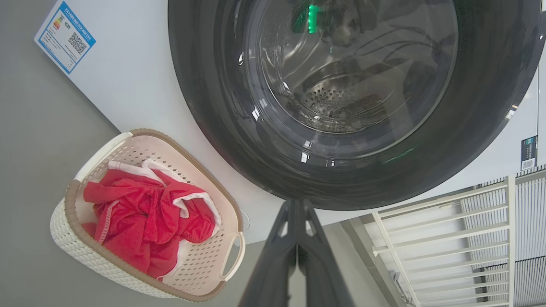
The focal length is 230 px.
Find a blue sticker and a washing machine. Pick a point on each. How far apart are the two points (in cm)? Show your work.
Blue sticker: at (66, 40), depth ≈ 36.5 cm
Washing machine: at (358, 104), depth ≈ 39.4 cm
Gap in the image plane ≈ 49.7 cm
Depth gap = 39.4 - 36.5 = 2.9 cm
Straight-line distance = sqrt(gap in the image plane^2 + depth gap^2) = sqrt(49.7^2 + 2.9^2) = 49.8 cm
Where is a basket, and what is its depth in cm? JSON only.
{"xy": [196, 282], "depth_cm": 43.0}
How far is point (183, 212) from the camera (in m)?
0.433
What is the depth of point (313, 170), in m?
0.421
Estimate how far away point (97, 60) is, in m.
0.378
